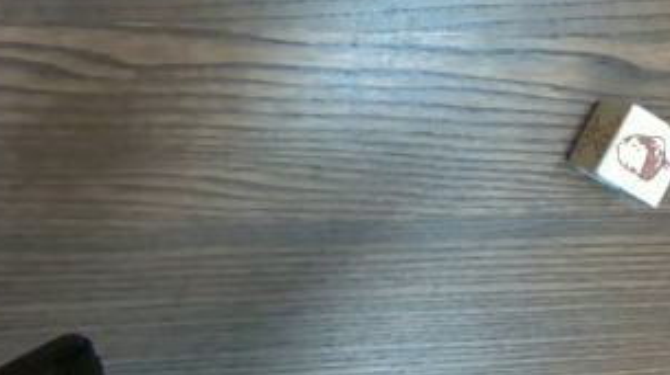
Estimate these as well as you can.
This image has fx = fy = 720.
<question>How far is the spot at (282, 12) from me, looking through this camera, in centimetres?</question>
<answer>27 cm</answer>
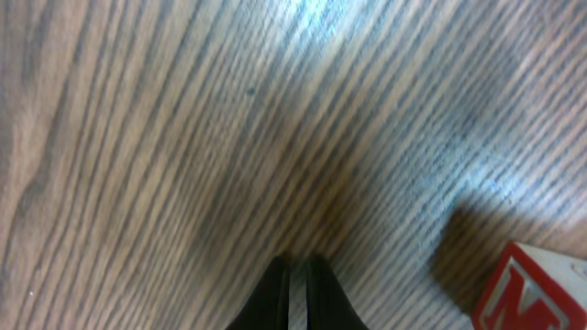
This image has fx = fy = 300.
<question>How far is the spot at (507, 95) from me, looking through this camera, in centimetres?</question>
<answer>7 cm</answer>
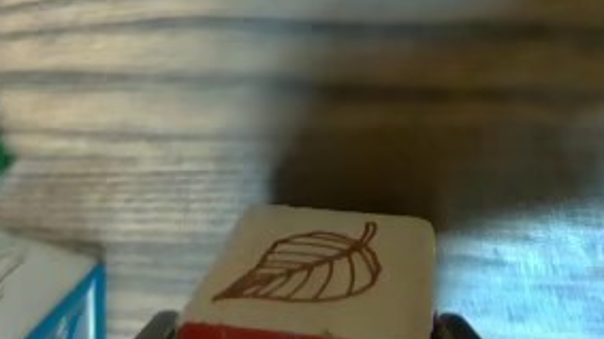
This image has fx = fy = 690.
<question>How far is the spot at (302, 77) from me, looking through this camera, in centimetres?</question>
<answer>11 cm</answer>
